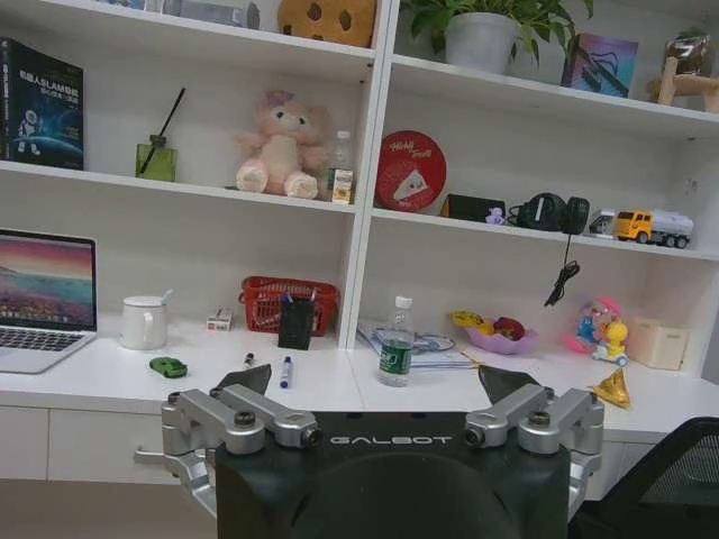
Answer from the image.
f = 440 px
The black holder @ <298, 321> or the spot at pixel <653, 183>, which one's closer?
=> the black holder @ <298, 321>
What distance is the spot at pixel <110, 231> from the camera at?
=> around 119.0 cm
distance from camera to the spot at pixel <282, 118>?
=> around 110.1 cm
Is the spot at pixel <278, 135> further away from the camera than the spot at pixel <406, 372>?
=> yes
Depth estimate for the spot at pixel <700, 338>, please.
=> around 121.2 cm
